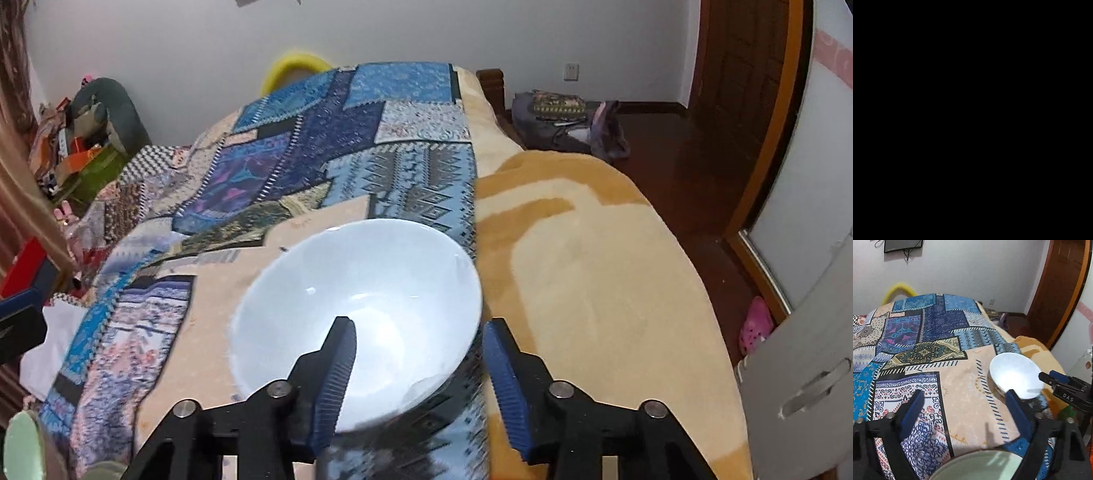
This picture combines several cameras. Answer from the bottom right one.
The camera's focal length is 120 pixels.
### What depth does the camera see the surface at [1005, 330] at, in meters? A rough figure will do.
approximately 1.57 m

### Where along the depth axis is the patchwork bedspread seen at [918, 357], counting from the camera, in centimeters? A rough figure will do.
approximately 33 cm

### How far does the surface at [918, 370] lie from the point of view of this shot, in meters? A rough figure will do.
approximately 0.26 m

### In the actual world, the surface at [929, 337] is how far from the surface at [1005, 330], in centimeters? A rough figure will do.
approximately 131 cm

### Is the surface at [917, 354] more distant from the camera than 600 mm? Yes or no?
no

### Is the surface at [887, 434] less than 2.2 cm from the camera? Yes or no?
no

